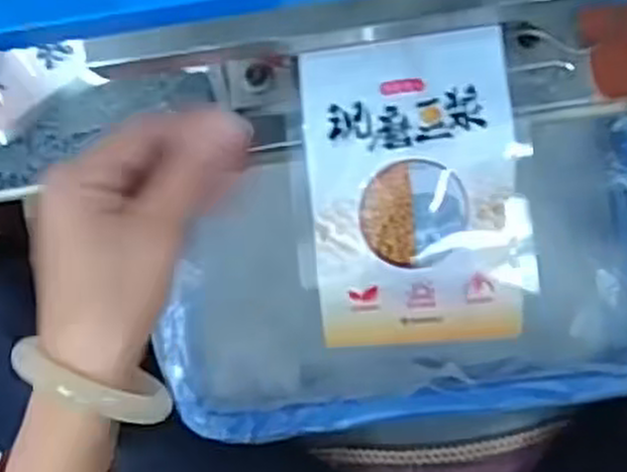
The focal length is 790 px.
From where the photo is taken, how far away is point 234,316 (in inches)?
23.13

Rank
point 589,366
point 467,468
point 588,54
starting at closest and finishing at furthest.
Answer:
point 588,54 → point 589,366 → point 467,468

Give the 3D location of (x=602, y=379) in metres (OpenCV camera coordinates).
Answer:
(0.191, 0.094, 0.547)

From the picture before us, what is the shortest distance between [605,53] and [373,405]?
271 millimetres

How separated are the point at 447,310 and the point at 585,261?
0.796 feet

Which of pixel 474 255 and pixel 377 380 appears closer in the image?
pixel 474 255

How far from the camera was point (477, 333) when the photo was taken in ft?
1.27

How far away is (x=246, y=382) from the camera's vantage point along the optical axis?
588mm

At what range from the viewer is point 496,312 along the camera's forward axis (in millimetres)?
383

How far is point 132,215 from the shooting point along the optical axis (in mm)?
324

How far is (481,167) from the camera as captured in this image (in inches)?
14.40

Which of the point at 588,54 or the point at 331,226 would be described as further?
the point at 588,54

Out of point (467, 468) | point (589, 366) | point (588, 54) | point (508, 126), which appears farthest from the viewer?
point (467, 468)

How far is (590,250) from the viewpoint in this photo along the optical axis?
0.58 meters

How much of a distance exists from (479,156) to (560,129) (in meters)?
0.25

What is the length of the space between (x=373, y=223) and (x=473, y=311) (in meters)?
0.06

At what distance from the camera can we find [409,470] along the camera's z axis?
625mm

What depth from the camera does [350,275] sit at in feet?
1.23

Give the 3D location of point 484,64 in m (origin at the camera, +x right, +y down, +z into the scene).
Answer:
(0.078, -0.079, 0.364)

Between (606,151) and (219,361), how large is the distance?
0.31 metres

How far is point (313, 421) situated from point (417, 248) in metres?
0.23

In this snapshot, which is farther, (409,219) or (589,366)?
(589,366)

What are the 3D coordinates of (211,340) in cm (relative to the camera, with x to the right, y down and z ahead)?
(-7.4, 7.4, 57.1)
